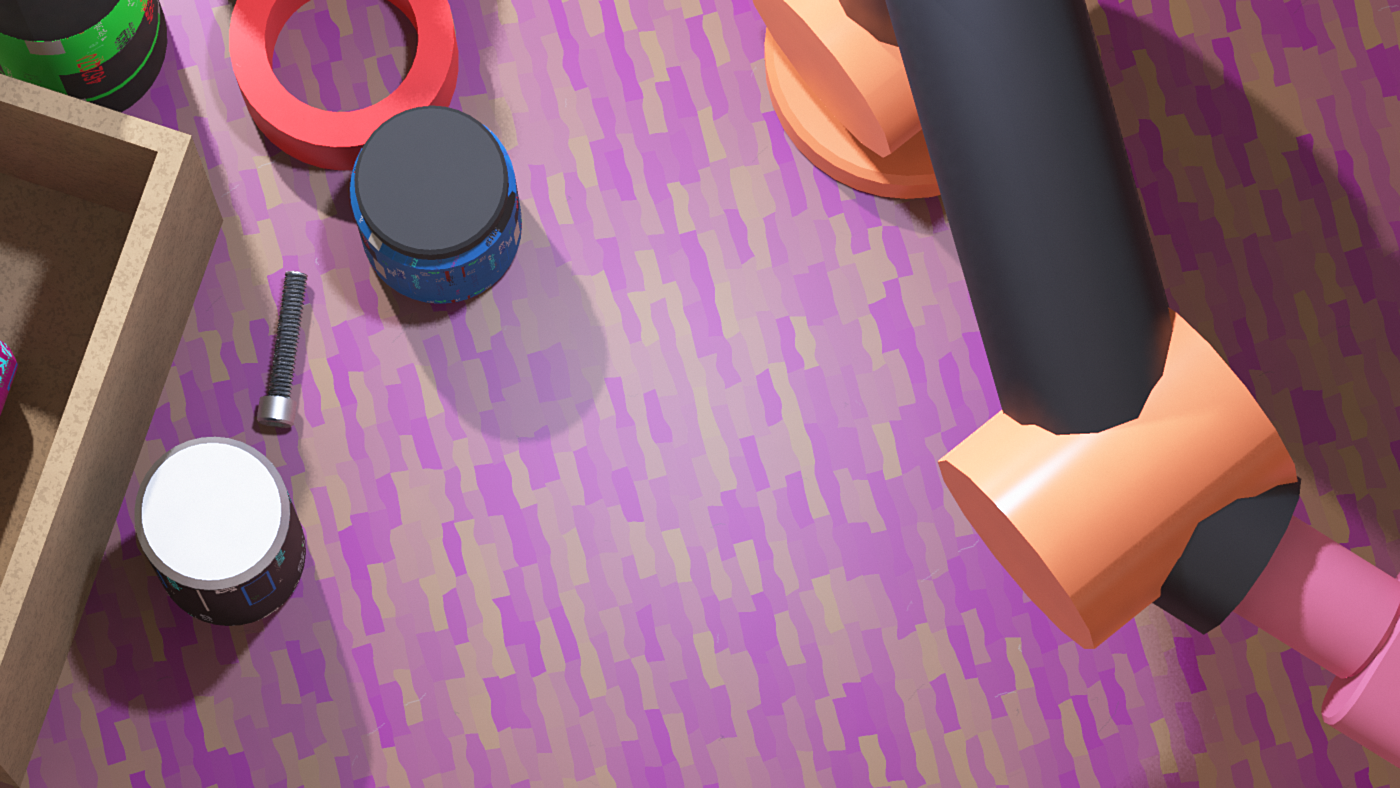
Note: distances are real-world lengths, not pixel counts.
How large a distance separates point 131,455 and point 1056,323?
1.814 feet

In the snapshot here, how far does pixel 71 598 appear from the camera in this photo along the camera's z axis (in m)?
2.90

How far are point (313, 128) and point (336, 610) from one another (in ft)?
0.78

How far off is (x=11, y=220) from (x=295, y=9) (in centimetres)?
17.7

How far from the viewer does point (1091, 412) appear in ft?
8.56

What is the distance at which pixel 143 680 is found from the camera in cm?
293.4

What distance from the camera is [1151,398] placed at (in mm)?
2614

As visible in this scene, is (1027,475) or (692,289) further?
(692,289)

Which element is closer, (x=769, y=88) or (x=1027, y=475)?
(x=1027, y=475)

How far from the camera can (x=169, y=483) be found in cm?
284.2

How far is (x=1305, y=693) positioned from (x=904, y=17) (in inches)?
20.25

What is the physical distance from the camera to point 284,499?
9.323 feet

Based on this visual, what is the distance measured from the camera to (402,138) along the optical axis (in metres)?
2.89

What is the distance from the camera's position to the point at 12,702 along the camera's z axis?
2827 mm

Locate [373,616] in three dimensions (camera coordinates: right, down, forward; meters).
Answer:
(-0.160, 0.109, 2.939)

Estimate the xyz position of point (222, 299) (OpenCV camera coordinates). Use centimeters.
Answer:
(-23.7, -4.7, 297.3)
